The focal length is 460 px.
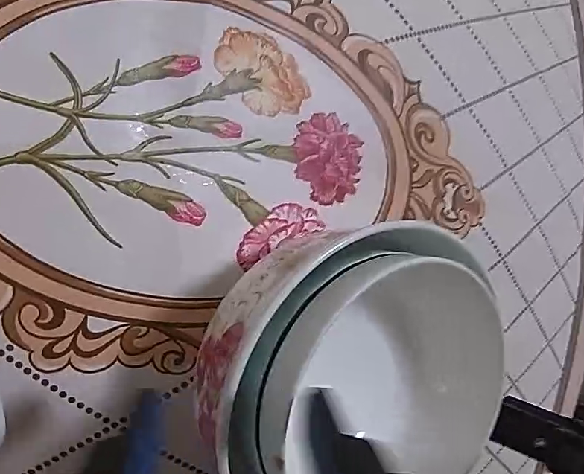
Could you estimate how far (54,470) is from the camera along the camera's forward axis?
0.171 m

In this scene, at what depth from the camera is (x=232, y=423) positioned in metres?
0.142

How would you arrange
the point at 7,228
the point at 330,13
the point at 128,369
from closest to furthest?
the point at 7,228
the point at 128,369
the point at 330,13

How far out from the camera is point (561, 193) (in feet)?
1.210

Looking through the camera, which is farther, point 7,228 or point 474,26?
point 474,26

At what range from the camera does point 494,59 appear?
31.5 centimetres

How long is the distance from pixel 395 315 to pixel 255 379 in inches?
2.58

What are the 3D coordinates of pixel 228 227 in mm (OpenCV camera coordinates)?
(-30, -5, 211)

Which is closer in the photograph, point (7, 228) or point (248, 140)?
point (7, 228)

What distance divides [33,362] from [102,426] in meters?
0.045

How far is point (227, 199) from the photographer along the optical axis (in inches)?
8.29

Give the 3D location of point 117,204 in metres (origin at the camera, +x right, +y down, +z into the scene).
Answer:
(-0.074, -0.015, 0.185)

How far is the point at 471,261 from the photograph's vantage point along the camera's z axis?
0.189 metres

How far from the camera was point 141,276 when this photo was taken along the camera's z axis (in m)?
0.191

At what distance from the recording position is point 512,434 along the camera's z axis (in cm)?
18.3

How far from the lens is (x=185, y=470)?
0.203 metres

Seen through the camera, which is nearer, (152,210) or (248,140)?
(152,210)

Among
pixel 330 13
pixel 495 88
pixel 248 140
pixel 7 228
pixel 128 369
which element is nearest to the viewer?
pixel 7 228

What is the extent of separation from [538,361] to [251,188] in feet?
1.044

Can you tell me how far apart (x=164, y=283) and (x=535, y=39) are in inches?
15.11

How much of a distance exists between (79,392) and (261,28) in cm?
19.8

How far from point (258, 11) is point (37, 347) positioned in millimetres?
194

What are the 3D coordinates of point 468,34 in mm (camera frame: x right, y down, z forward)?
(135, -151, 299)
